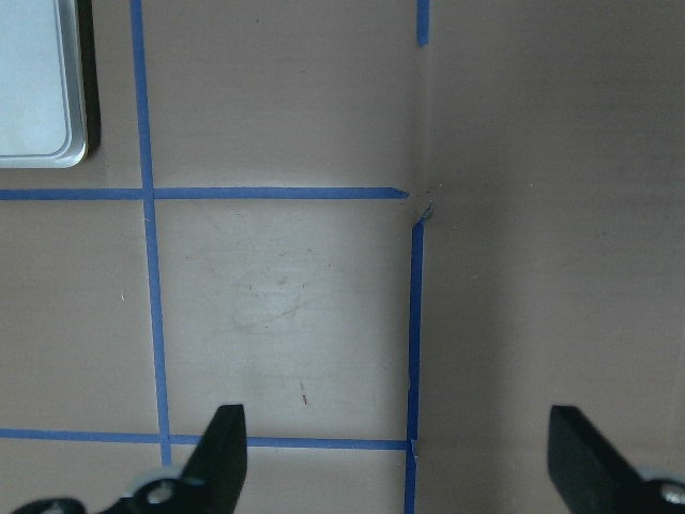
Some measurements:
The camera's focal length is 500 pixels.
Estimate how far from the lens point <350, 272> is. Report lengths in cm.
43.7 cm.
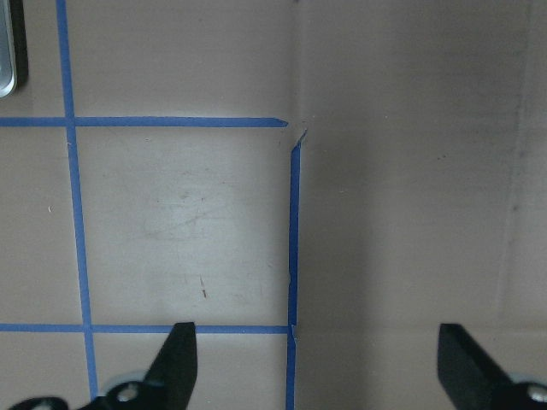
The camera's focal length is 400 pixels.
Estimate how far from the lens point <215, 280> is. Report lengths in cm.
44.5 cm.
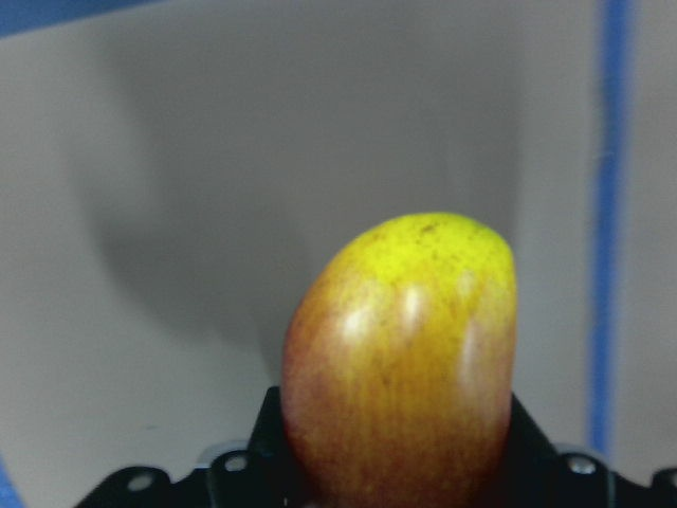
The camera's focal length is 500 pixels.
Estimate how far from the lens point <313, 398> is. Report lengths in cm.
12.4 cm.
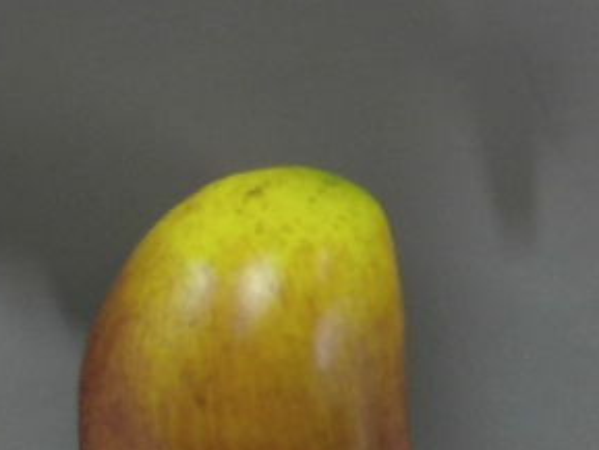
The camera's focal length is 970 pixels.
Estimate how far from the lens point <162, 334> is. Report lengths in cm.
15.2 cm.
